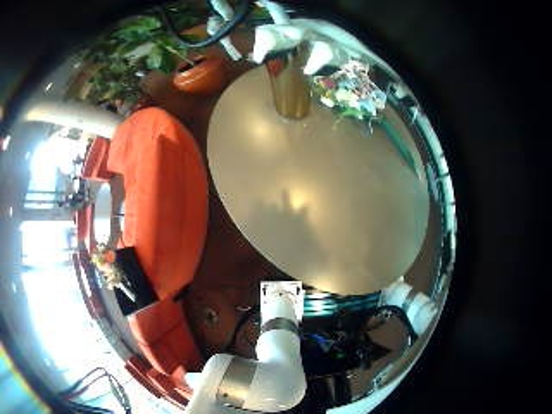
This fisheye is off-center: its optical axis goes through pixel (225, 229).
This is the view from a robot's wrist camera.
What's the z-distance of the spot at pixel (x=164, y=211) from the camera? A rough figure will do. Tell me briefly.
The depth is 0.68 m.
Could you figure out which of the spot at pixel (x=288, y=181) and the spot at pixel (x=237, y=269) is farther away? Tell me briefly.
The spot at pixel (x=237, y=269) is further away.
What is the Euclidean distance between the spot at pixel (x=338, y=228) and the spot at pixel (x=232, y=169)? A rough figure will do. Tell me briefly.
They're about 0.31 m apart.
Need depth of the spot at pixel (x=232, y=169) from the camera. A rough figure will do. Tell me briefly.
Looks like 0.34 m.
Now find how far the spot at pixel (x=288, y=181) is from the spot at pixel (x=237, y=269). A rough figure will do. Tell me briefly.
About 0.81 m, straight-line.
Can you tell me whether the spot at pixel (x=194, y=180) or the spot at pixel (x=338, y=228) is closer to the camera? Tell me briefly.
The spot at pixel (x=338, y=228) is nearer the lens.
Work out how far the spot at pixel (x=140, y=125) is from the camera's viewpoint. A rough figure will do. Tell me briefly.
The spot at pixel (x=140, y=125) sits about 0.98 m away.
